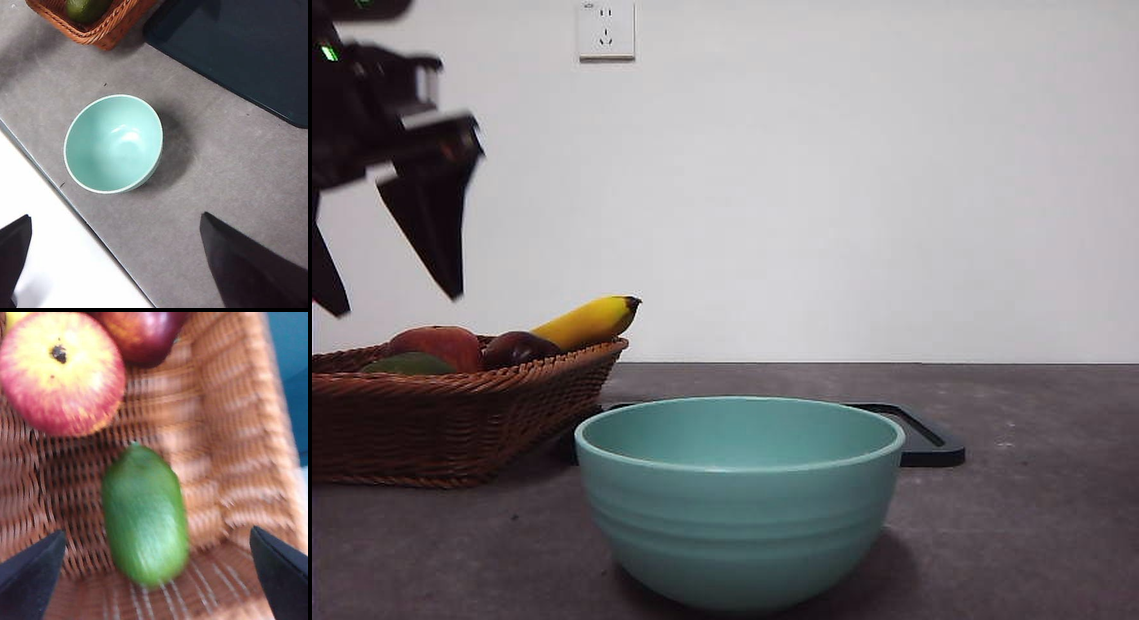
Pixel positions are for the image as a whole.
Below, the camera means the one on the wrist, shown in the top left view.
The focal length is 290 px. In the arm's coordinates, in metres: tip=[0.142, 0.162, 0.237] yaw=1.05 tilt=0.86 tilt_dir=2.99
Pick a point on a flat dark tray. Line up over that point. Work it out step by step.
Flat dark tray: at (252, 52)
Where the gripper would land: (193, 259)
Offset right in the picture ~ 0.096 m
Offset up in the picture ~ 0.237 m
Picture right, in the arm's axes = (cos(yaw), sin(yaw)) = (cos(1.05), sin(1.05)) = (0.498, 0.867)
Picture up, in the arm's axes = (-sin(yaw), cos(yaw)) = (-0.867, 0.498)
Move = offset right * picture right + offset up * picture up = 0.096 * (0.498, 0.867) + 0.237 * (-0.867, 0.498) = (-0.158, 0.201) m
New position = tip + move = (0.142, 0.162) + (-0.158, 0.201) = (-0.016, 0.363) m
Length of the move = sqrt((-0.158)**2 + 0.201**2) = 0.256 m
Lined up already (within 0.02 m)? 0.256 >= 0.02, so no
